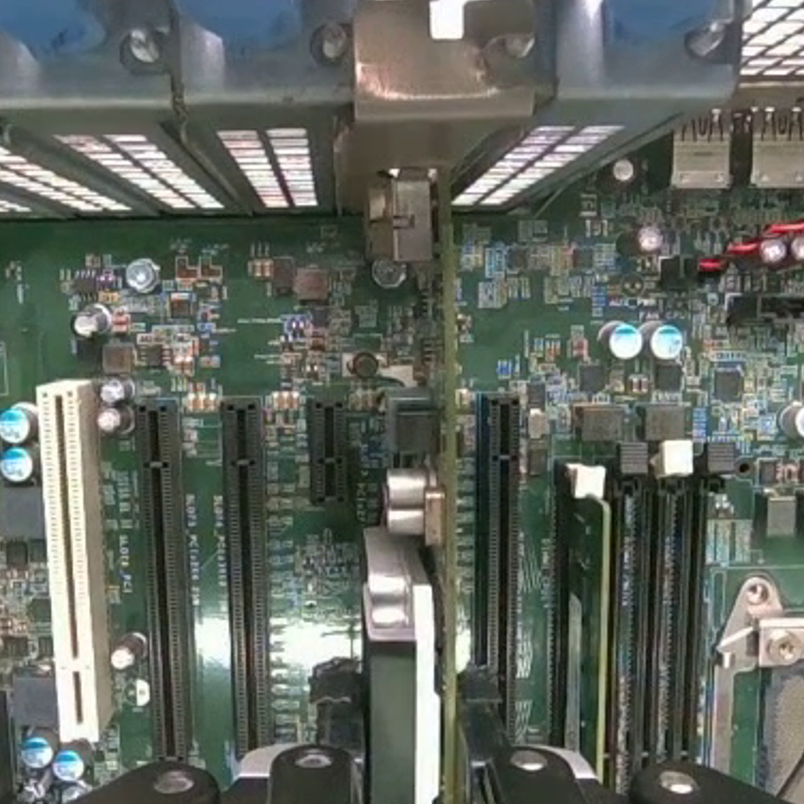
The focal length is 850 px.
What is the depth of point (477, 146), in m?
0.117
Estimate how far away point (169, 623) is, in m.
0.210
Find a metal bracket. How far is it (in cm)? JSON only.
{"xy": [437, 80], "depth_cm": 9.1}
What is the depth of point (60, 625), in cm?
19.9
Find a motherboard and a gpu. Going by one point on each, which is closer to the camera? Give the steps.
Motherboard: pixel (255, 323), depth ≈ 20.3 cm
Gpu: pixel (400, 644), depth ≈ 13.3 cm
Comparison: 13.3 < 20.3
Closer: gpu
